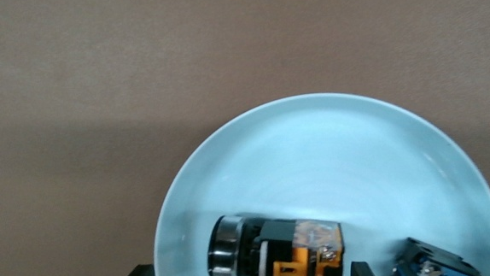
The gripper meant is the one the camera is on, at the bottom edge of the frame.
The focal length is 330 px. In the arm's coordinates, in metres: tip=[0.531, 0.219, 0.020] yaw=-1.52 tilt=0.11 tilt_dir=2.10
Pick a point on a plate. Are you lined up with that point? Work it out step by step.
Plate: at (355, 161)
Spot straight below the gripper: (255, 270)
Gap right in the picture ~ 0.053 m
Gap up in the picture ~ 0.049 m
Picture right, in the arm's axes = (cos(yaw), sin(yaw)) = (cos(-1.52), sin(-1.52)) = (0.051, -0.999)
Picture up, in the arm's axes = (-sin(yaw), cos(yaw)) = (0.999, 0.051)
Move = gap right * picture right + gap up * picture up = 0.053 * (0.051, -0.999) + 0.049 * (0.999, 0.051) = (0.052, -0.050) m
Goal = tip + move = (0.531, 0.219) + (0.052, -0.050) = (0.583, 0.169) m
Distance to move = sqrt(0.052**2 + (-0.050)**2) = 0.072 m
Lined up (within 0.02 m)? 0.072 >= 0.02, so no
